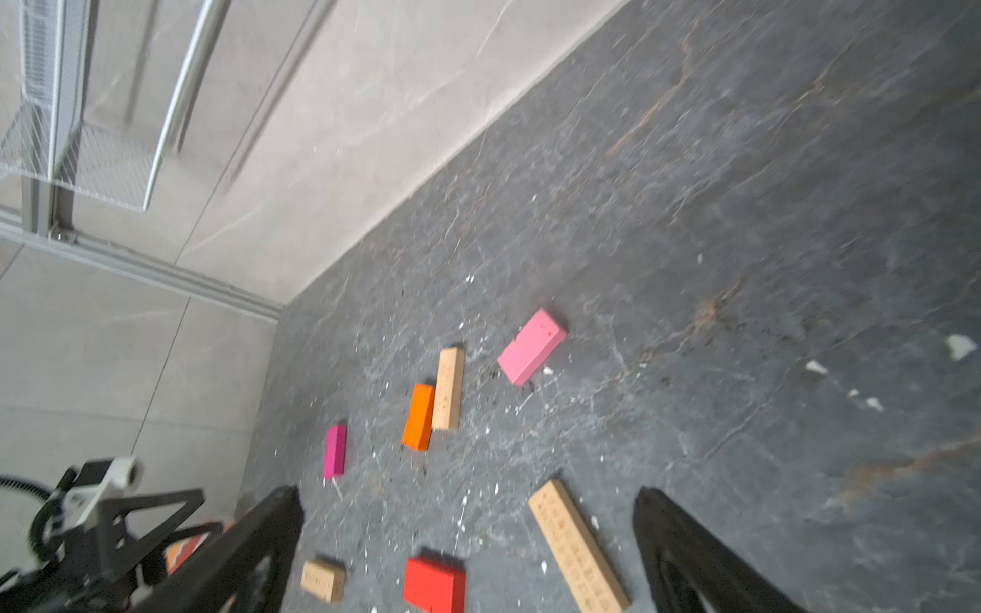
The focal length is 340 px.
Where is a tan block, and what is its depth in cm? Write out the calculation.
Pixel: (598, 592)
Opposite edges: (557, 562), (595, 541)
Apparent span = sqrt((595 - 557)^2 + (562 - 541)^2) = 43 px
Real span ≈ 2.8 cm
Distance from the camera = focal length * real span / apparent span = 340 * 2.8 / 43 = 22.1 cm
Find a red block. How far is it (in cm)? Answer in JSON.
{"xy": [434, 590], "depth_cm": 28.4}
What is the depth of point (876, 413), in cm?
16.6
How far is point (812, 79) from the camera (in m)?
0.229
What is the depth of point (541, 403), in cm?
28.9
